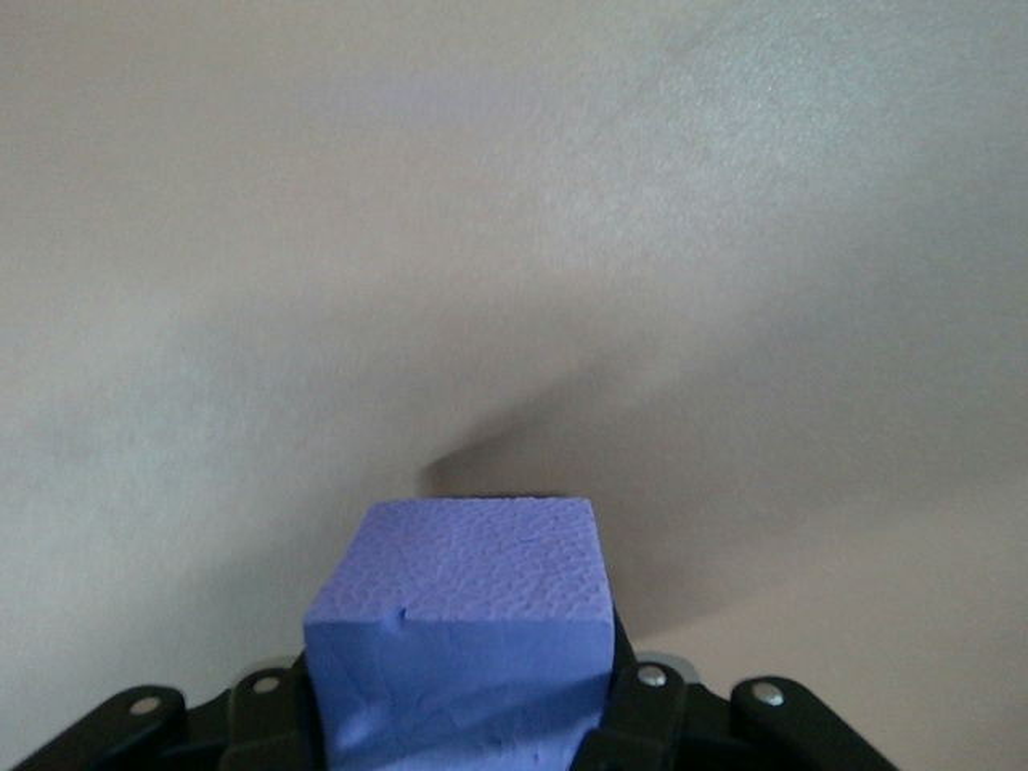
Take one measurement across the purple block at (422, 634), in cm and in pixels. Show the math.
Real size ≈ 5.7 cm
Opposite edges: (305, 634), (612, 634)
Apparent size = 612 − 305 = 307 px
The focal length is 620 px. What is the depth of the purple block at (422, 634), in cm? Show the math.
Depth = focal length × real size / apparent size = 620 × 5.7 / 307 = 11.5 cm
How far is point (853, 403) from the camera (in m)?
0.18
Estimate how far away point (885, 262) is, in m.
0.17
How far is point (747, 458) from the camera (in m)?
0.18
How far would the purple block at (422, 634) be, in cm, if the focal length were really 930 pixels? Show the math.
Depth = focal length × real size / apparent size = 930 × 5.7 / 307 = 17.3 cm
